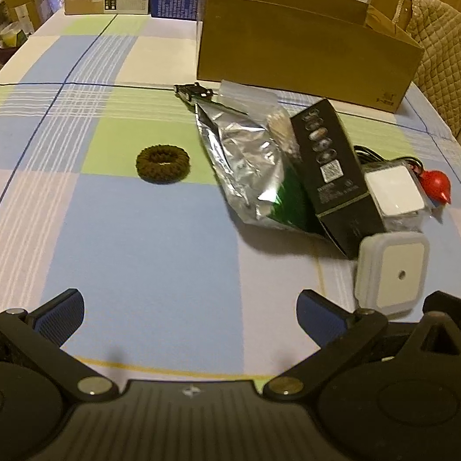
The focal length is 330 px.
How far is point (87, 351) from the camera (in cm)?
20.0
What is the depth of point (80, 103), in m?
0.375
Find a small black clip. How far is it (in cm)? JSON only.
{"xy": [193, 91], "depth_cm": 37.8}
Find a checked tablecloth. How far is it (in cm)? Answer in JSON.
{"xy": [130, 242], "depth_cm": 26.0}
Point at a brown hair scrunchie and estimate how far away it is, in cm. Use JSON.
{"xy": [163, 163], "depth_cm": 31.9}
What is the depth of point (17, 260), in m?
0.235
